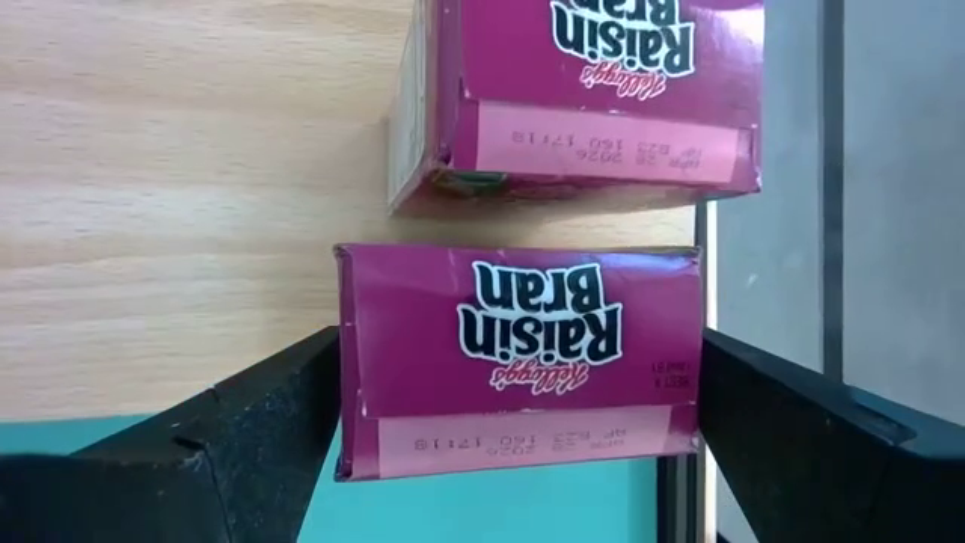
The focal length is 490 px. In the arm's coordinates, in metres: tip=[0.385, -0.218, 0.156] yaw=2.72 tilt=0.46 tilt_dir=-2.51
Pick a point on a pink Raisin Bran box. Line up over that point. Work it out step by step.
Pink Raisin Bran box: at (517, 359)
Spot straight below the gripper: (528, 355)
Gap right in the image ~ -0.008 m
Gap up in the image ~ 0.002 m
Image right, in the arm's axes = (cos(yaw), sin(yaw)) = (cos(2.72), sin(2.72)) = (-0.912, 0.409)
Image up, in the arm's axes = (-sin(yaw), cos(yaw)) = (-0.409, -0.912)
Move = gap right * image right + gap up * image up = -0.008 * (-0.912, 0.409) + 0.002 * (-0.409, -0.912) = (0.006, -0.005) m
New position = tip + move = (0.385, -0.218) + (0.006, -0.005) = (0.391, -0.223) m
Length of the move = sqrt(0.006**2 + (-0.005)**2) = 0.008 m
Lined up before the move (within 0.02 m)? 0.008 < 0.02, so yes
